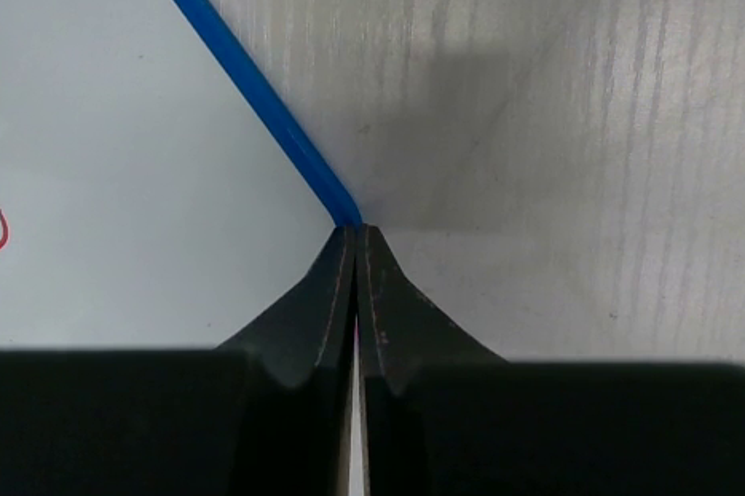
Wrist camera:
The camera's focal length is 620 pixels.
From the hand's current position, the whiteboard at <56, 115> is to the left.
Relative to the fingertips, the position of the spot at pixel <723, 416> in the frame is lower.
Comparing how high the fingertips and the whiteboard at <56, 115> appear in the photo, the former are lower.
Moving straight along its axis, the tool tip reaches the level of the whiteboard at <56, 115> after 1.5 in.
